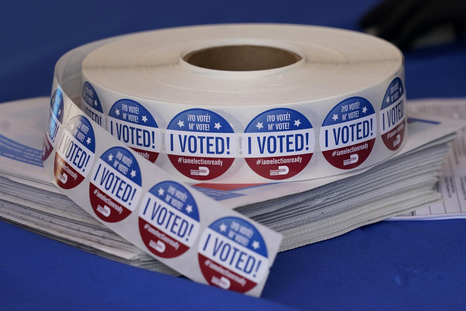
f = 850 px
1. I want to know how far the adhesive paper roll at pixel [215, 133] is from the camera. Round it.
18 inches
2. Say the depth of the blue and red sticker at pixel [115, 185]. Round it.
18 inches
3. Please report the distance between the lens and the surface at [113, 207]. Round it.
18 inches
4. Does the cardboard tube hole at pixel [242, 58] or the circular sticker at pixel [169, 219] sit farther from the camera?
The cardboard tube hole
